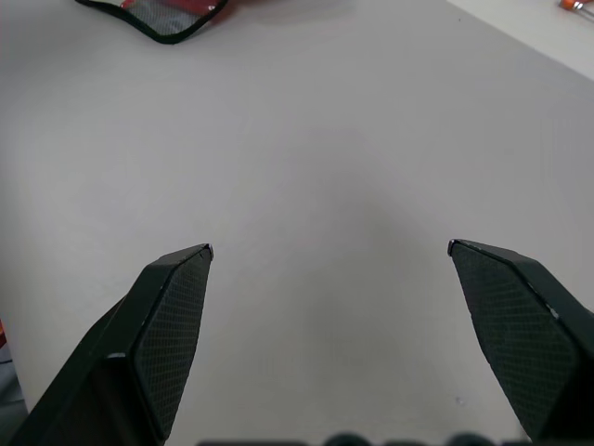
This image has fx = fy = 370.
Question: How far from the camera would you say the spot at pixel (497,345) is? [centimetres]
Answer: 8.1 cm

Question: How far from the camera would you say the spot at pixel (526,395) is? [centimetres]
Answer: 7.1 cm

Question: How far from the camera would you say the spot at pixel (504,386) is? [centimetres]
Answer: 7.9 cm

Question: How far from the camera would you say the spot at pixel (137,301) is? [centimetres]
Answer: 6.8 cm

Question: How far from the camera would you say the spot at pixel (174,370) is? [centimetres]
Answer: 7.3 cm

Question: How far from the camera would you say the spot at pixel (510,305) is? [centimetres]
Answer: 7.5 cm

